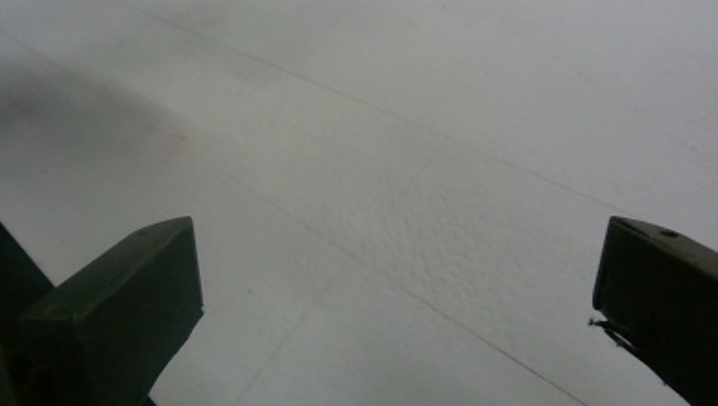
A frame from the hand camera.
shallower of the point at (176, 270) and the point at (111, 163) ... The point at (176, 270)
the point at (157, 102) distance from viewpoint ... 12in
the point at (388, 327) depth ... 7in
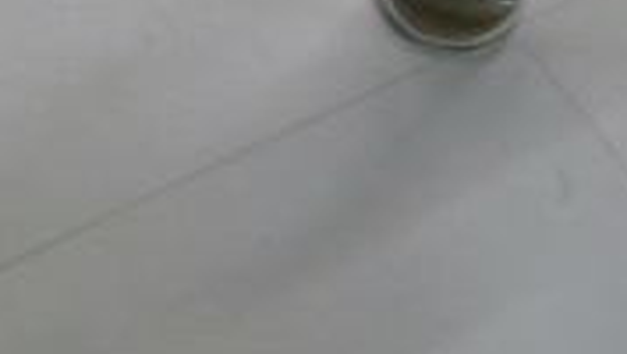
shallower of the point at (256, 168) and the point at (111, 345) ... The point at (111, 345)
the point at (274, 115) distance from viewpoint ... 8in
the point at (568, 284) depth ... 7in
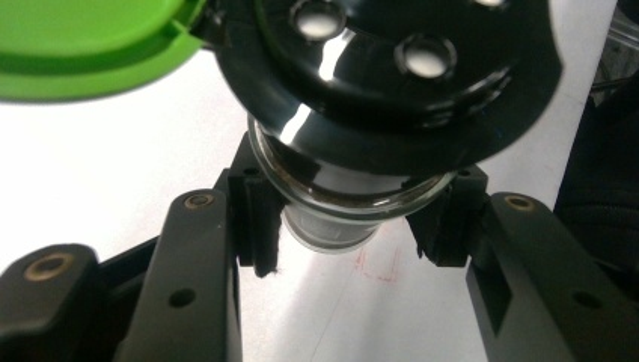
shallower of the point at (276, 257) and the point at (80, 263) ... The point at (80, 263)
the point at (362, 300) distance from viewpoint ... 8in
the point at (431, 344) depth ... 8in
